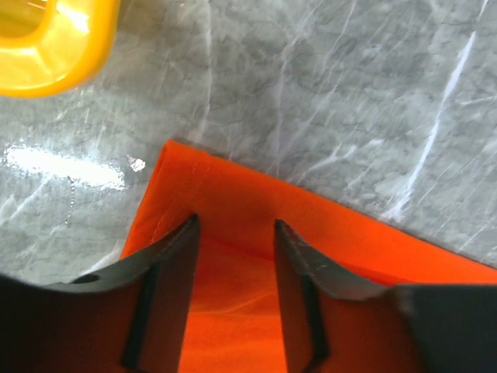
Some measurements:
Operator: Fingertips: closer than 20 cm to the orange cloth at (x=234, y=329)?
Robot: yes
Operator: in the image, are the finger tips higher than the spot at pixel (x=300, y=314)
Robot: yes
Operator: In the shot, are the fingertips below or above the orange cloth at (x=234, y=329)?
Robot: above
